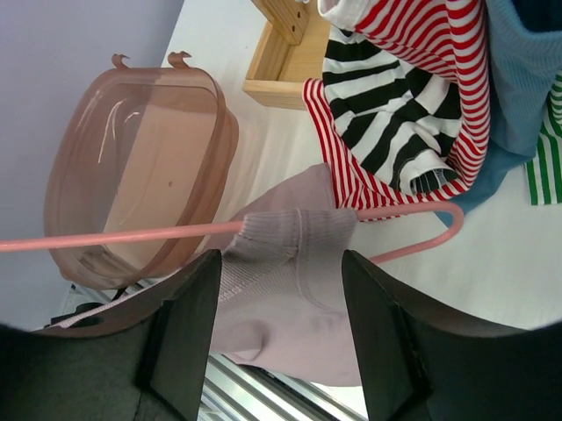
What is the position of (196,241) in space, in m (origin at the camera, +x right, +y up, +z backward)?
(-0.121, -0.037, -0.471)

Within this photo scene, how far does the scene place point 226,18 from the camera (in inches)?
24.98

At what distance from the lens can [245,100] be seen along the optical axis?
1.825ft

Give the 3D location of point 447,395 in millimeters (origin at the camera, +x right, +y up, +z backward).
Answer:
(29, -32, -60)

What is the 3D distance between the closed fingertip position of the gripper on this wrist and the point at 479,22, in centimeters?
13.6

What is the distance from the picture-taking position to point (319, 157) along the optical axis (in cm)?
45.1

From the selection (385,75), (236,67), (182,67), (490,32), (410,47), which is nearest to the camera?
(490,32)

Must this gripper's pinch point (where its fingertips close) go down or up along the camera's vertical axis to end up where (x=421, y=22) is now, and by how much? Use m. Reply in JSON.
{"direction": "up", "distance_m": 0.112}

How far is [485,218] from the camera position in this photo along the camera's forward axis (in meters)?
0.327

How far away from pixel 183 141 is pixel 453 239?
1.545 ft

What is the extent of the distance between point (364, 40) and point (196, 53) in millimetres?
418

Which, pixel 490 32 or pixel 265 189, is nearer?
pixel 490 32

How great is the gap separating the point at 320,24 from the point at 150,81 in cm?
28.2

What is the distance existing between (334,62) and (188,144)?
31.8 centimetres

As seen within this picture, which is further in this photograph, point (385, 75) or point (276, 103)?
point (276, 103)

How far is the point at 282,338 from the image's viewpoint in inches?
15.03

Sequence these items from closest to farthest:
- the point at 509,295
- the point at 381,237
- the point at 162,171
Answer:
the point at 509,295 < the point at 381,237 < the point at 162,171

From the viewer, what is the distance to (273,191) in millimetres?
480

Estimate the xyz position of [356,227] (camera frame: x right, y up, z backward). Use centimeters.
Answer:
(8.4, -1.5, -40.1)

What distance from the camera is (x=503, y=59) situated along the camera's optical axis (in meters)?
0.160

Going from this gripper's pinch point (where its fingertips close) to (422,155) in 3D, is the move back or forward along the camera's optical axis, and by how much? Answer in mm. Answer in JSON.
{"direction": "forward", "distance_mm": 129}

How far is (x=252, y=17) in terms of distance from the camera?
59.2 centimetres

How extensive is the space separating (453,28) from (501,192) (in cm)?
22.4

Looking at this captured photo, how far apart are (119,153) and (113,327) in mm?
728

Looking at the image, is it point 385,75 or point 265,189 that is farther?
point 265,189

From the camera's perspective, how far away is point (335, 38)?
377mm

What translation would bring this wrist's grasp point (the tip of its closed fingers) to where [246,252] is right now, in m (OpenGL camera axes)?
(-0.015, 0.003, -0.002)
